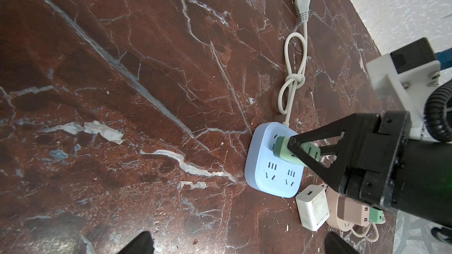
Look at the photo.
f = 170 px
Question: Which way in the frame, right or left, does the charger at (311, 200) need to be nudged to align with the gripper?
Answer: left

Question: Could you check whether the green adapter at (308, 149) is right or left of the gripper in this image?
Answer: right

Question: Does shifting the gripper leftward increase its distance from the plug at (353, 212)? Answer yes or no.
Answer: yes

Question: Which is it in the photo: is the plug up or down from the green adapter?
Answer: down

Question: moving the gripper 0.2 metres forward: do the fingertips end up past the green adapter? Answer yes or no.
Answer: yes

